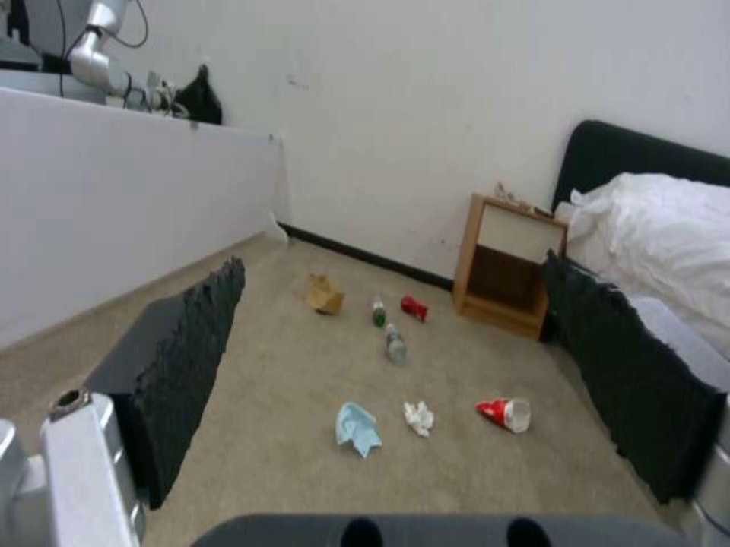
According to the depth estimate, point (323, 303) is 1.36m from the camera.
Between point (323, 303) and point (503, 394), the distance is 0.66m.
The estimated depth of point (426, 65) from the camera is 1.90m.
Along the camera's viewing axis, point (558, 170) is 1.89m out.
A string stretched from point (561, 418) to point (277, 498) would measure 0.94m.
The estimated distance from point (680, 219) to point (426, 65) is 1.23m.
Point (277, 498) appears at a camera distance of 0.67m.
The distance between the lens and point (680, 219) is 1.09m.
